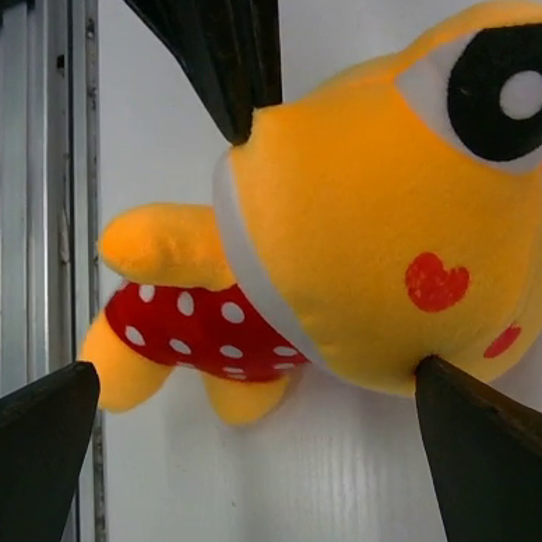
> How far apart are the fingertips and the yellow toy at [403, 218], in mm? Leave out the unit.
57
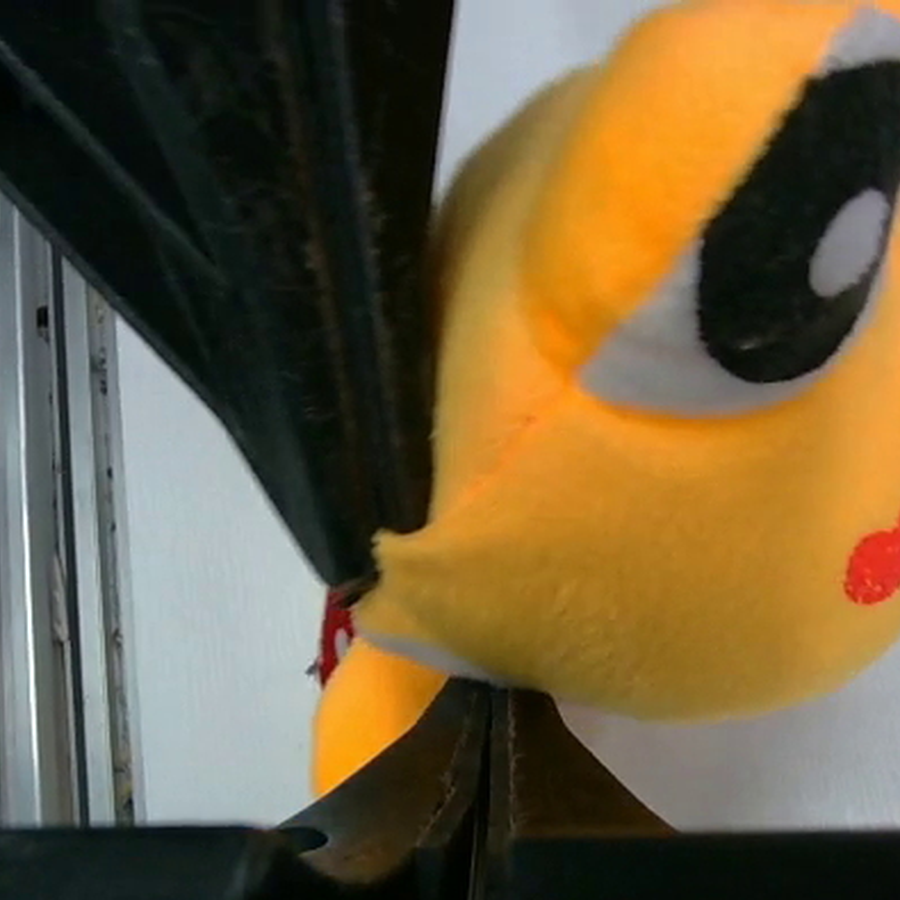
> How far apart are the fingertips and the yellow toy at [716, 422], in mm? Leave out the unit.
70
